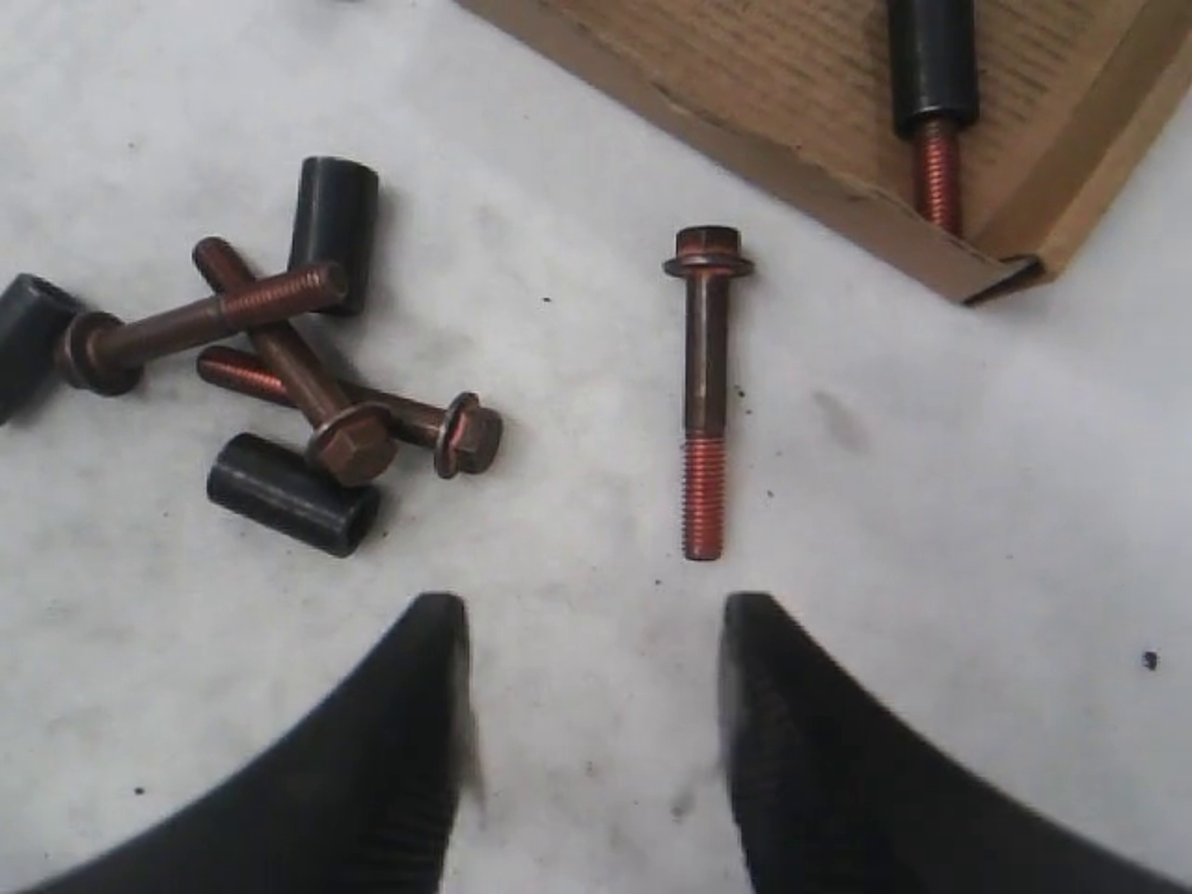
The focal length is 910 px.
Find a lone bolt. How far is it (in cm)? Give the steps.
Location: (704, 384)
Edge pixels: (709, 226), (709, 559)
Span in the image = 559 - 226 = 333 px
True span: about 7.4 cm
Distance from the camera = focal length * true span / span in the image = 910 * 7.4 / 333 = 20.2 cm
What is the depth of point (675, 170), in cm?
21.8
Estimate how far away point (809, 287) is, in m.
0.21
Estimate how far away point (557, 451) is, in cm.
21.4
